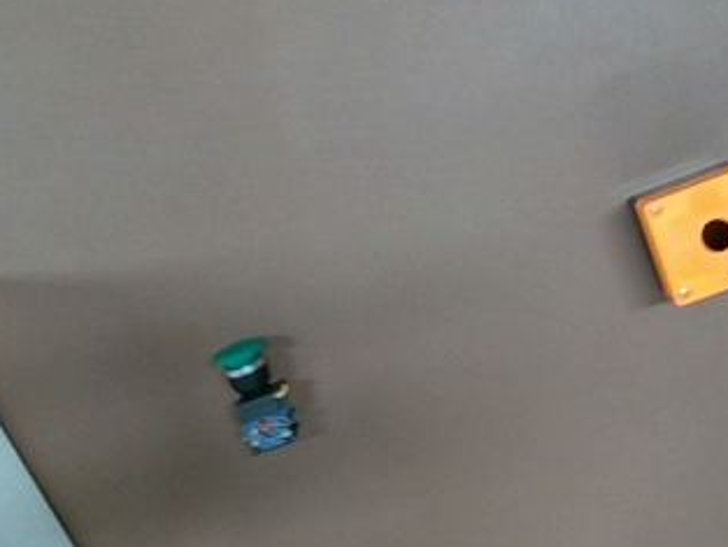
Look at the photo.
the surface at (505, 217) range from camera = 64 cm.
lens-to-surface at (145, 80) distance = 65 cm.
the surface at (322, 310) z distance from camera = 67 cm.
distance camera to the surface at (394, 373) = 67 cm.
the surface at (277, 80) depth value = 64 cm.
